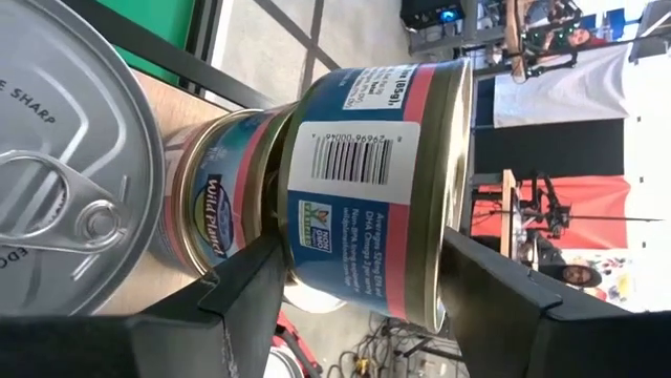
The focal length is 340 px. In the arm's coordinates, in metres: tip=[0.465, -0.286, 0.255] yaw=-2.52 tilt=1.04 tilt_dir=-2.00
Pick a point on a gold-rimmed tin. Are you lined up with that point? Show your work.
Gold-rimmed tin: at (221, 211)
Going straight down, the gripper lands at: (270, 239)
Offset right in the picture ≈ -0.024 m
Offset up in the picture ≈ 0.011 m
Picture right, in the arm's axes = (cos(yaw), sin(yaw)) = (cos(-2.52), sin(-2.52)) = (-0.813, -0.582)
Picture up, in the arm's axes = (-sin(yaw), cos(yaw)) = (0.582, -0.813)
Move = offset right × picture right + offset up × picture up = -0.024 × (-0.813, -0.582) + 0.011 × (0.582, -0.813) = (0.026, 0.005) m
Target = tip + move = (0.465, -0.286) + (0.026, 0.005) = (0.491, -0.281) m
Length of the move = √(0.026² + 0.005²) = 0.026 m
Lined up (within 0.02 m)? 0.026 ≥ 0.02, so no
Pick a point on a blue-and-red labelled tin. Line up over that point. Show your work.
Blue-and-red labelled tin: at (367, 179)
Going straight down, the gripper lands at: (270, 239)
Offset right in the picture ≈ -0.023 m (measured in the arm's xy plane; from this camera angle, the point appears right of the landing spot)
Offset up in the picture ≈ 0.019 m
Picture right, in the arm's axes = (cos(yaw), sin(yaw)) = (cos(-2.52), sin(-2.52)) = (-0.813, -0.582)
Picture up, in the arm's axes = (-sin(yaw), cos(yaw)) = (0.582, -0.813)
Move = offset right × picture right + offset up × picture up = -0.023 × (-0.813, -0.582) + 0.019 × (0.582, -0.813) = (0.030, -0.002) m
Target = tip + move = (0.465, -0.286) + (0.030, -0.002) = (0.495, -0.288) m
Length of the move = √(0.030² + (-0.002)²) = 0.030 m
Lined up already (within 0.02 m)? 0.030 ≥ 0.02, so no
